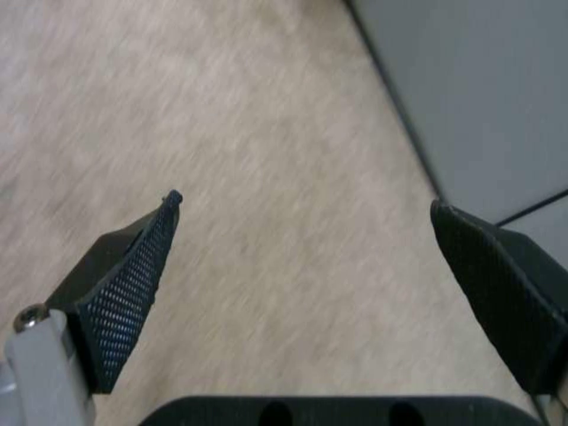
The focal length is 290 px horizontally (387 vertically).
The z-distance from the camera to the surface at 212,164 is 0.242 meters.
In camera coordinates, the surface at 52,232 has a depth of 0.161 meters.
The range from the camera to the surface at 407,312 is 0.339 meters.
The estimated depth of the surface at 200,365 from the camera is 0.185 meters.
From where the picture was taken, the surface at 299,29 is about 0.410 meters away.
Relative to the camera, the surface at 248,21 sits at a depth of 0.341 meters.
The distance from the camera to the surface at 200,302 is 0.198 meters.
